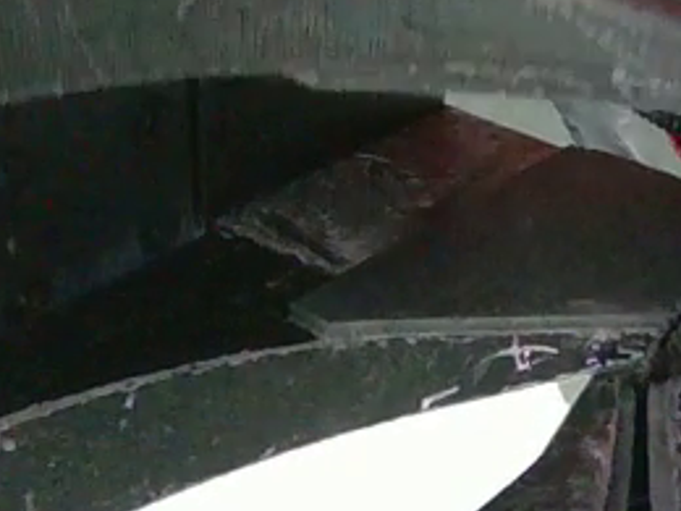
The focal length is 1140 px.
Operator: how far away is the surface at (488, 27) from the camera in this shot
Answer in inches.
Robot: 4.2 in
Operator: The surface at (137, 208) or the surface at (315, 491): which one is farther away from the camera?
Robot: the surface at (315, 491)
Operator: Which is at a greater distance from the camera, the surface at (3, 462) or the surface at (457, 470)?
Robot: the surface at (457, 470)
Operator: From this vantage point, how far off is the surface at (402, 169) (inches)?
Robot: 6.3 in
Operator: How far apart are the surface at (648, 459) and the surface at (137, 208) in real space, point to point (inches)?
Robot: 2.7 in
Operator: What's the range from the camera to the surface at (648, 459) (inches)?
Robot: 4.0 in
